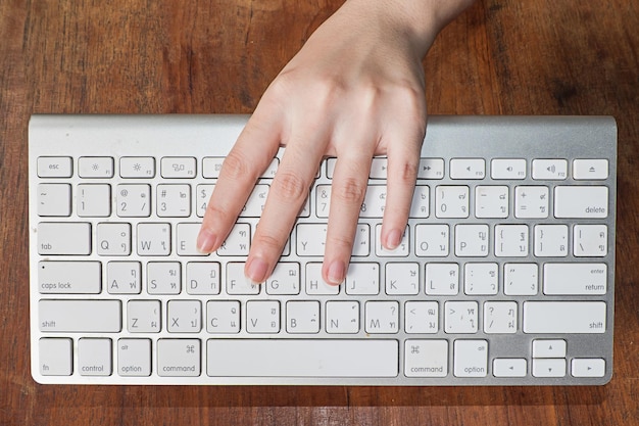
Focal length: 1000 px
**Question:** how long the white keyboard key at column 302, row 358 in real life
**Answer:** 9.1 cm

**Question:** Tell me which is bigger: the silver keyboard frame or the right shift key at column 564, row 317.
**Answer:** The silver keyboard frame

**Question:** Please, the length of the aluminum keyboard?
**Answer:** 28.0 cm

**Question:** I need the actual distance from the white keyboard key at column 302, row 358 to the aluminum keyboard at column 388, row 312, not the on-screen one.
**Answer:** 4.7 cm

**Question:** How long would a straight line from the right shift key at column 564, row 317 to the silver keyboard frame at column 437, row 144 be?
**Answer:** 10.5 cm

